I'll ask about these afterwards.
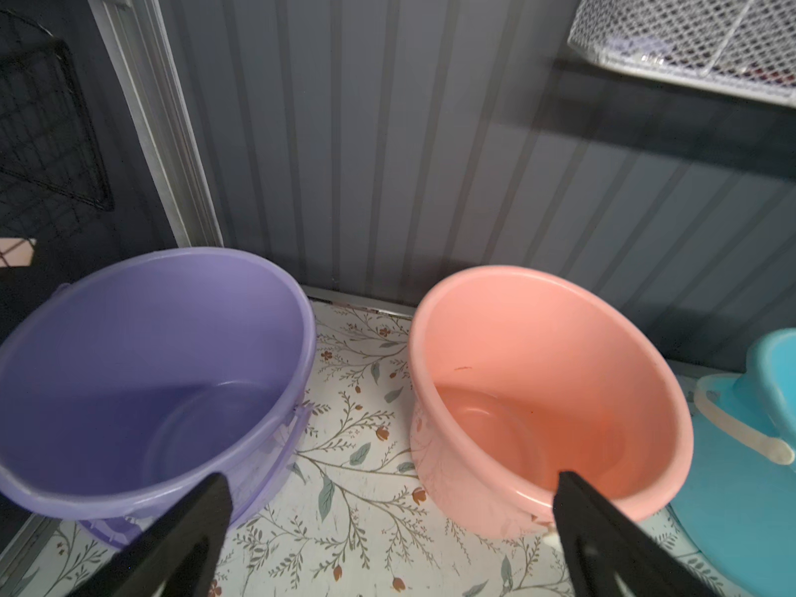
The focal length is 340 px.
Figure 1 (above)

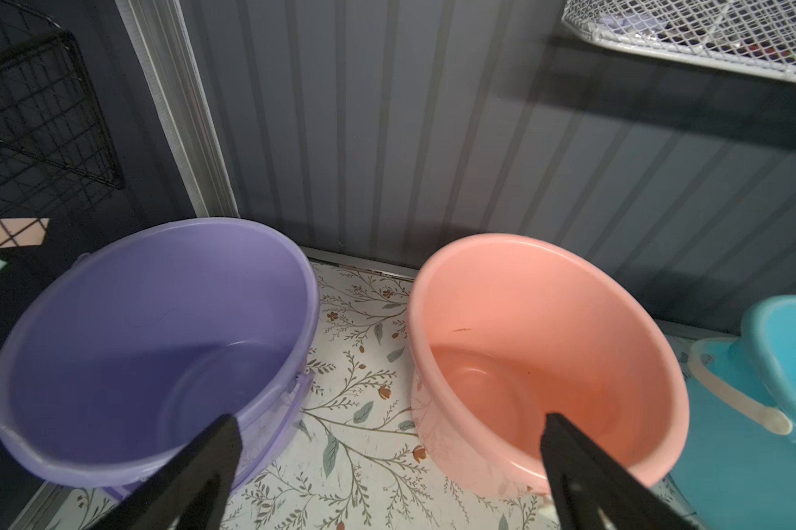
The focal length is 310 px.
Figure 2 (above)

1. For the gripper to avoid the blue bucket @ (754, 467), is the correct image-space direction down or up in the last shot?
up
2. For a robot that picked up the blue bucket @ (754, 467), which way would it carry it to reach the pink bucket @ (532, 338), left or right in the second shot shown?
left
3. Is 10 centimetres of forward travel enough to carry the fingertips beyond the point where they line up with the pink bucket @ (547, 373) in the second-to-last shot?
no
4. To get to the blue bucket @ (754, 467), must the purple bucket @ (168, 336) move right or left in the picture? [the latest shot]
right
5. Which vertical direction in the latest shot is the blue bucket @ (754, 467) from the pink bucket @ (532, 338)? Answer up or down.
down
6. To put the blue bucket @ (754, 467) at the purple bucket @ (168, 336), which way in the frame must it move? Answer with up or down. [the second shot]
up
